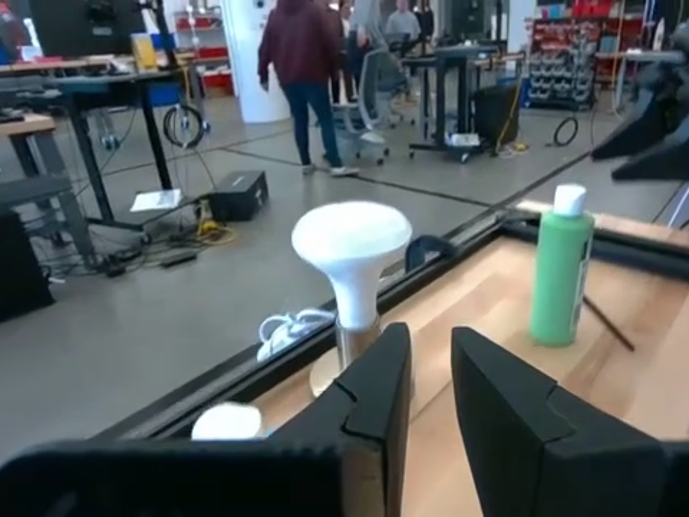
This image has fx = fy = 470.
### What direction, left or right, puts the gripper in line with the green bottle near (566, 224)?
Going by the photo, right.

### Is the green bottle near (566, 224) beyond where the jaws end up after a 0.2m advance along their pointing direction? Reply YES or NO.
YES

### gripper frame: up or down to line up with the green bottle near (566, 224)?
Move down.

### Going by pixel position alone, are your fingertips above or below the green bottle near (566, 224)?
In the 2D image, the fingertips are below the green bottle near (566, 224).

